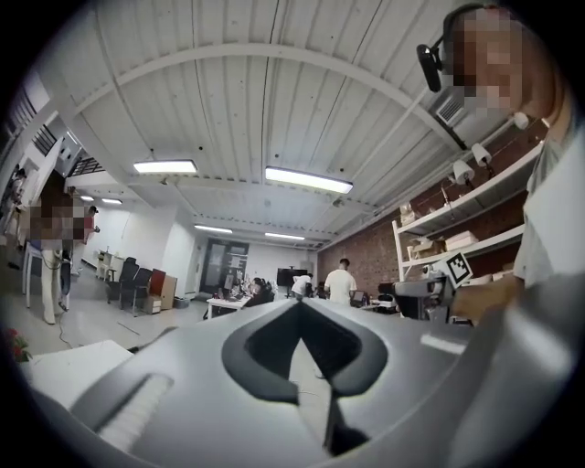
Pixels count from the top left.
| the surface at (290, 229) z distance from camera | 15 ft |
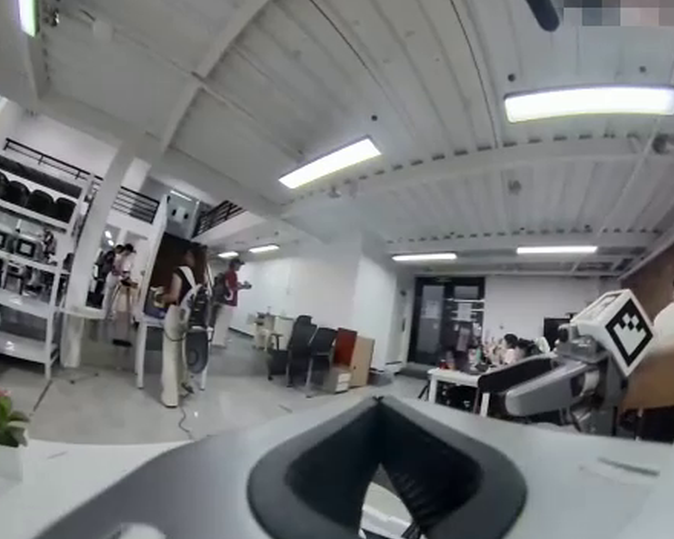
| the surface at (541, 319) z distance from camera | 11 ft |
